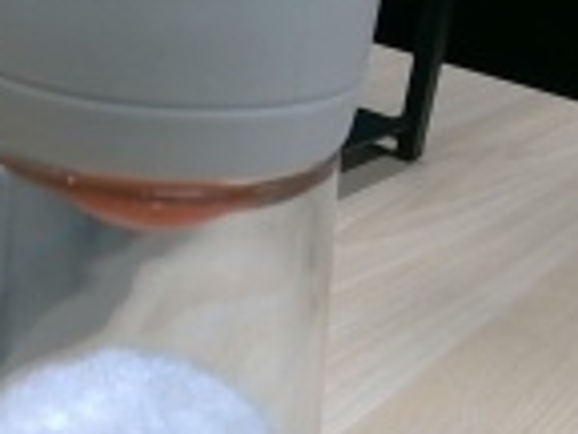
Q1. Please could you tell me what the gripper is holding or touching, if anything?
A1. No gripper can be seen in the photo, so I can't tell whether it is holding or touching anything.

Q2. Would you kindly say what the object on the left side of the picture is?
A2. It is a clear container with a grey lid and some white material inside.

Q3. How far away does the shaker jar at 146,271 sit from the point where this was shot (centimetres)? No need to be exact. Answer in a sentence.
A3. In camera coordinates, the shaker jar at 146,271 has a depth of 10 cm.

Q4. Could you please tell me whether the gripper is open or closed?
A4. The gripper isn't visible.

